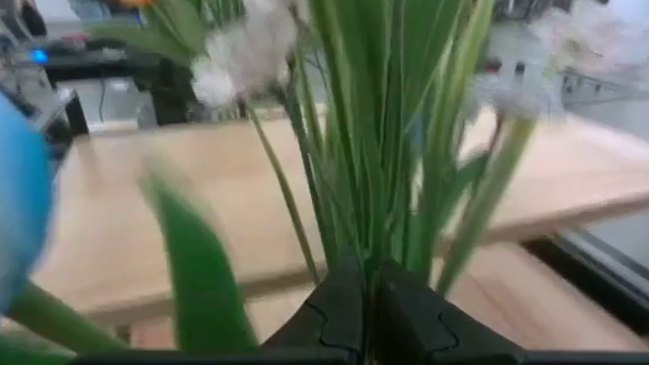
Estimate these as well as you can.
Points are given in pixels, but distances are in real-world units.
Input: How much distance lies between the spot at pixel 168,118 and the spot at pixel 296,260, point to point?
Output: 55.8 centimeters
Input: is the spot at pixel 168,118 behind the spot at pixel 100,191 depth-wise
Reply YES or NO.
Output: YES
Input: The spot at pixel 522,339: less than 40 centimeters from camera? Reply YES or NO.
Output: YES
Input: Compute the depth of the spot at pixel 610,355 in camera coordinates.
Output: 3.5 centimeters
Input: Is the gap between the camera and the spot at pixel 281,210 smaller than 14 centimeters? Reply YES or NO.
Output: NO
